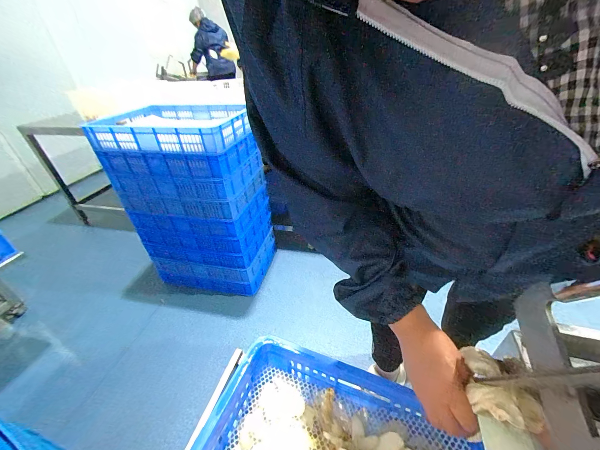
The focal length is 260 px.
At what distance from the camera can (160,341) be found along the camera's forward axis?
3.859 feet

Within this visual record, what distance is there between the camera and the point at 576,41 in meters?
0.12

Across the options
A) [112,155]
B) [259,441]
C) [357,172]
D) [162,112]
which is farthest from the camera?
[162,112]

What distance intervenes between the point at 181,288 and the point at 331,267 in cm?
83.0

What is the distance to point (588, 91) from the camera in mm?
130

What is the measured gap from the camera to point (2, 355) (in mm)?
1018

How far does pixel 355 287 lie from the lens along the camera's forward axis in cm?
38.2

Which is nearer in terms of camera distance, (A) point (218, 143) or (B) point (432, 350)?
(B) point (432, 350)

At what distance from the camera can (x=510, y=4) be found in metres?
0.12

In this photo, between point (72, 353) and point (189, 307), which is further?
point (189, 307)

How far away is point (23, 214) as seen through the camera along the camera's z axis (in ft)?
6.60

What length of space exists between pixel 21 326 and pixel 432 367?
164.3 cm

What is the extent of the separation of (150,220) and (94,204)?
114.9cm

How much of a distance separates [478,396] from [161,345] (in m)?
1.25

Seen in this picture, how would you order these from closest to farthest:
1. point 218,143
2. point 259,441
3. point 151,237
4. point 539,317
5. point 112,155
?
point 539,317 < point 259,441 < point 218,143 < point 112,155 < point 151,237

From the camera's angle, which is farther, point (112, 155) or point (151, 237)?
point (151, 237)

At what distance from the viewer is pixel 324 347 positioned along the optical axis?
1.12 meters

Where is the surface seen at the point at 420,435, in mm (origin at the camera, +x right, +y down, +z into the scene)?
(186, 323, 393)

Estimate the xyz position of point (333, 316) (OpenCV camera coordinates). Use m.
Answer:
(0.161, 0.437, 1.226)

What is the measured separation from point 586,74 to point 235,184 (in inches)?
40.94

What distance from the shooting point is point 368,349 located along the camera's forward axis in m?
1.06

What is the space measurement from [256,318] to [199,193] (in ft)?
2.18

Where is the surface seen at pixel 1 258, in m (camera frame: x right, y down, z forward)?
(-1.085, 0.122, 0.929)
